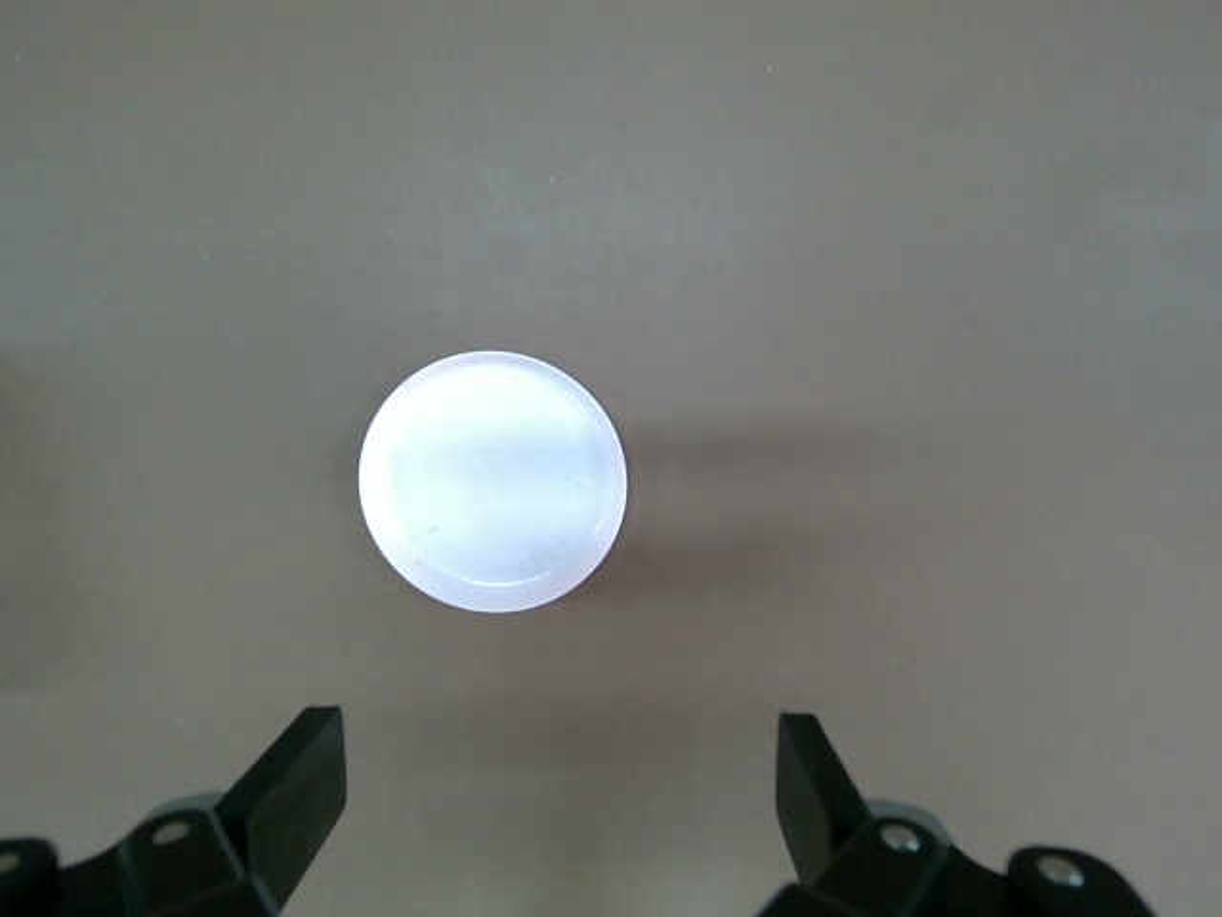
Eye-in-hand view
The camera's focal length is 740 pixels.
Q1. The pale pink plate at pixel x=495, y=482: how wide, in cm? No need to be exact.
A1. I'd put it at 19 cm.

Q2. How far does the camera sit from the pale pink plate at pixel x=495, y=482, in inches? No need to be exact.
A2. That's 21 in.

